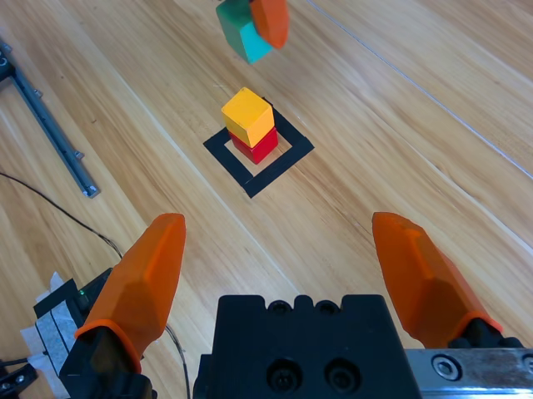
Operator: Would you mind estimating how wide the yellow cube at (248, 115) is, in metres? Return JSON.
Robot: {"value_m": 0.053}
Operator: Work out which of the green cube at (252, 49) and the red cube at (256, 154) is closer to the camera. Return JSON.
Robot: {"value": "green cube"}
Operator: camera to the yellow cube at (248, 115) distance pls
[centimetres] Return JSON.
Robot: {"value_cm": 34.3}
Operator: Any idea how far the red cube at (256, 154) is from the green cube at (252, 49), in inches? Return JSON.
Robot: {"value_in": 5.0}
